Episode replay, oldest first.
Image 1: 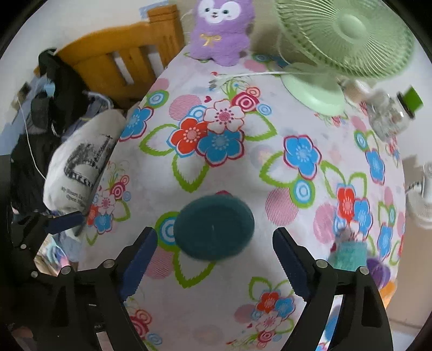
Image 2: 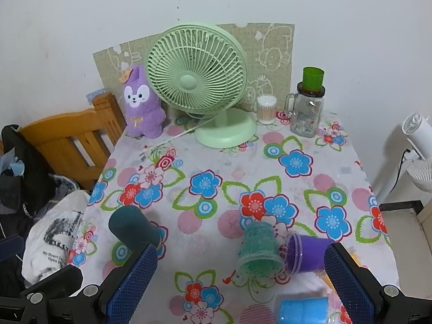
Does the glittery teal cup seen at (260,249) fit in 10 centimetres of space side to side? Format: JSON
{"estimate": true}
